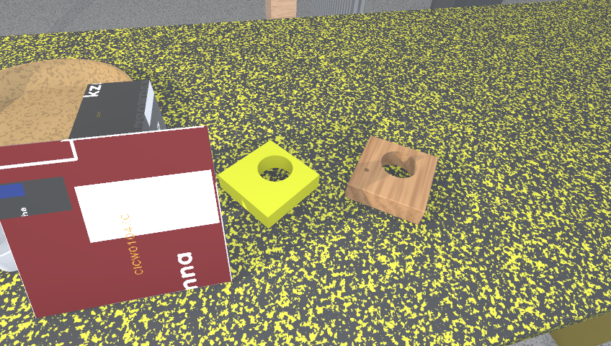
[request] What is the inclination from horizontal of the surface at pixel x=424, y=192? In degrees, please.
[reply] 0°
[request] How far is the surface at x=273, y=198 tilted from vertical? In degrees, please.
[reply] 90°
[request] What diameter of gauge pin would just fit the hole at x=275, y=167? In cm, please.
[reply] 3 cm
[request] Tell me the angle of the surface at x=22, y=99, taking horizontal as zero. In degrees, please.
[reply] 1°
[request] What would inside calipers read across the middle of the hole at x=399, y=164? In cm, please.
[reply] 3 cm
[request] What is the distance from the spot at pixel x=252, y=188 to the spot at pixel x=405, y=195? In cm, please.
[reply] 13 cm
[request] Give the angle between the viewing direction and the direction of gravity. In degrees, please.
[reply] 41°
